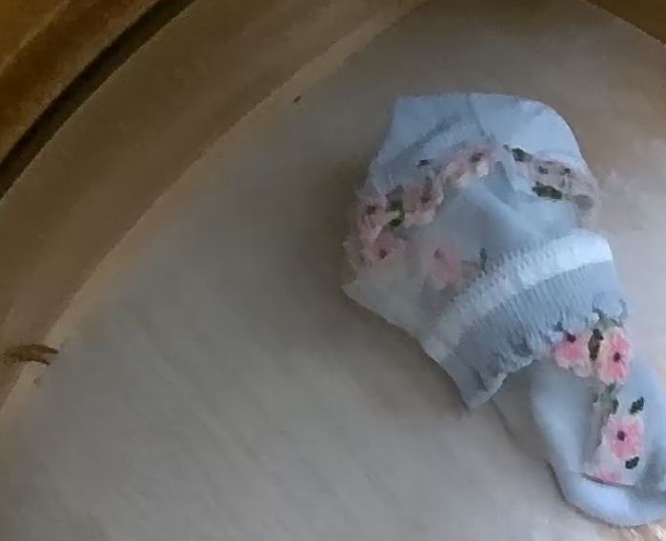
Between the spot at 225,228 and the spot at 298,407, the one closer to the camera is the spot at 298,407.
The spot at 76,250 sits 26.0 cm from the camera.
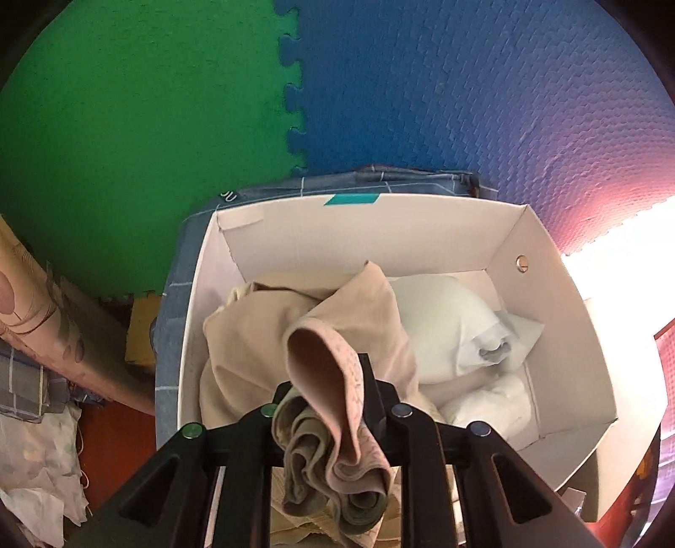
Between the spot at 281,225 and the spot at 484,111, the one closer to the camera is the spot at 281,225.
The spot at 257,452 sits 6.1 cm from the camera.
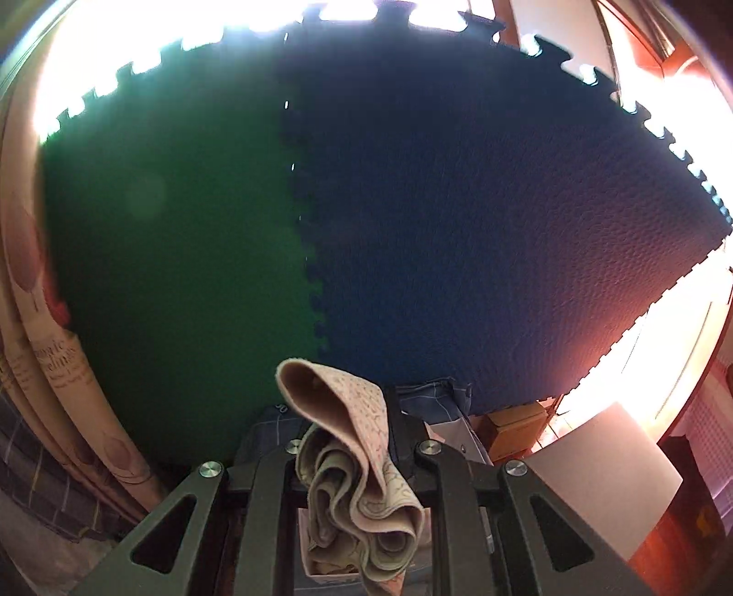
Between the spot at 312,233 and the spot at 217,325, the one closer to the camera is the spot at 312,233.
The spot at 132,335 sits 44.0 cm from the camera.
